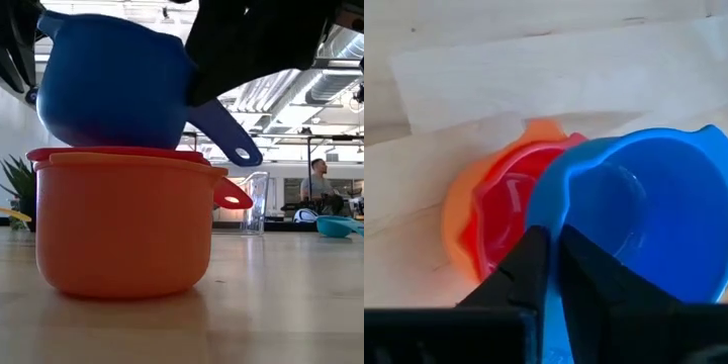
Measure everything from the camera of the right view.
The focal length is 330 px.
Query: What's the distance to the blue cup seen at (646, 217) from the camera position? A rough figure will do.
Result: About 15 cm.
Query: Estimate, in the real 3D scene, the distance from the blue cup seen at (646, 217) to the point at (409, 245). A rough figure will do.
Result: About 12 cm.
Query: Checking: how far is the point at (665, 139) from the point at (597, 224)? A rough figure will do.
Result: About 4 cm.
